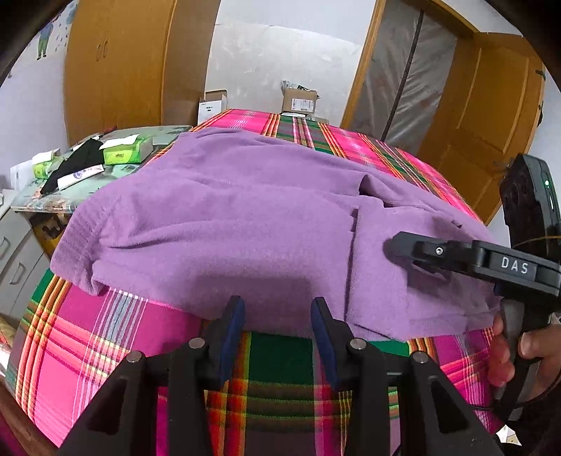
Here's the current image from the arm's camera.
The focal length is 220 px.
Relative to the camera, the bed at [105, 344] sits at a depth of 0.087 m.
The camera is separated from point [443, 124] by 1.097 m.
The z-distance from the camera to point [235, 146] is 0.260 m.
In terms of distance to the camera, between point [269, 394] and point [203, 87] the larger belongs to point [203, 87].
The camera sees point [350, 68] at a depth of 0.918 m.
